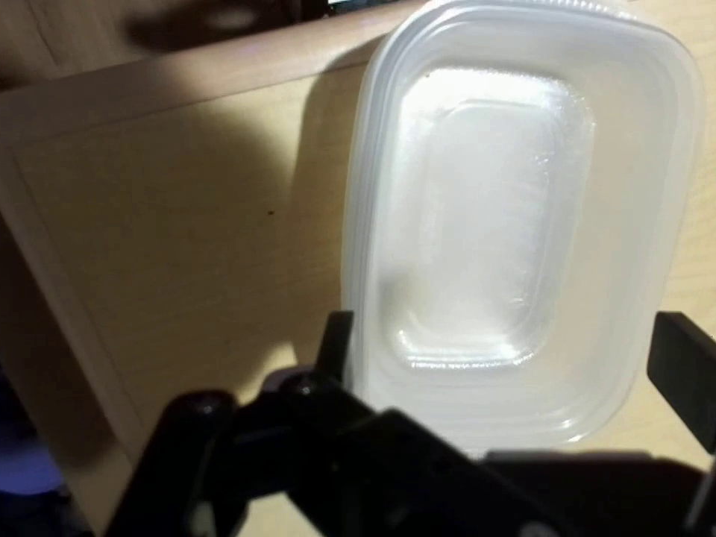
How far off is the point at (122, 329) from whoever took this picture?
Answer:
320 mm
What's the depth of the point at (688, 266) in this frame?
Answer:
352 mm
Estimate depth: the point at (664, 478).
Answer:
87 mm
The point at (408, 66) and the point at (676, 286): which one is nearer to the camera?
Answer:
the point at (408, 66)
